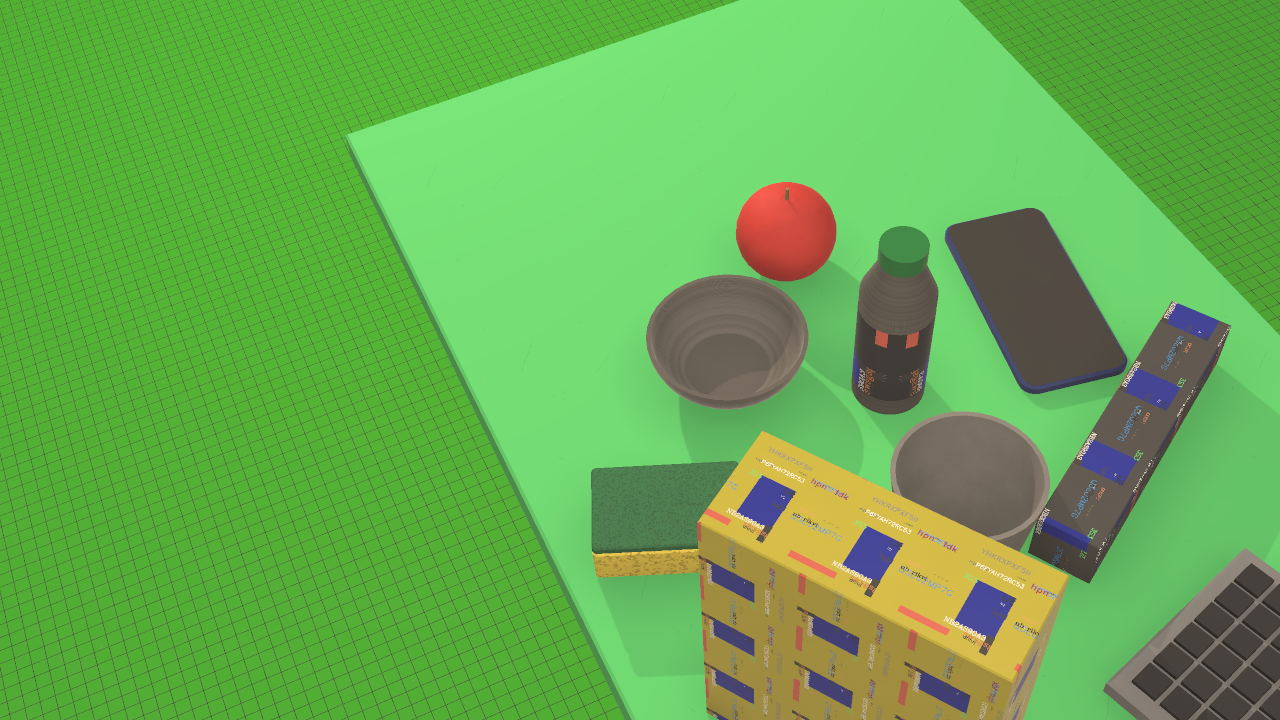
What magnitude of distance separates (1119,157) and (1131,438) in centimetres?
138.9

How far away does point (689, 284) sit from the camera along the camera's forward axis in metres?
1.025

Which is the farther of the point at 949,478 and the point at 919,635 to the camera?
the point at 949,478

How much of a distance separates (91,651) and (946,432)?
128.0 cm

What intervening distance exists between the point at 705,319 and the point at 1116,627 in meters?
0.334

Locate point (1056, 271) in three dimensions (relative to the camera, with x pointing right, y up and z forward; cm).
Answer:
(28.9, 6.1, 105.1)

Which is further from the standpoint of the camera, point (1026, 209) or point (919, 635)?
point (1026, 209)

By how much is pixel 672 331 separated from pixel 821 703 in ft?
1.073

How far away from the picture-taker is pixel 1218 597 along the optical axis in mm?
879

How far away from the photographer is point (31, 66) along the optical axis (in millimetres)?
2479

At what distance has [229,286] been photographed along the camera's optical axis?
7.058ft

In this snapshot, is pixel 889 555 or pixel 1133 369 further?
pixel 1133 369

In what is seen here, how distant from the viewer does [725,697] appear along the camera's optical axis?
839mm

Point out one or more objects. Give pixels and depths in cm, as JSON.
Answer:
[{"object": "bottle", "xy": [895, 324], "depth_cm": 92.2}]

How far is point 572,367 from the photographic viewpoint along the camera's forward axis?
3.392 feet

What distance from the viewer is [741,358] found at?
102.5 centimetres

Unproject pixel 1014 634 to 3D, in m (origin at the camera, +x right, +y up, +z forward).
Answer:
(0.164, -0.120, 0.665)

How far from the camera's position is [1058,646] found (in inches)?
34.82
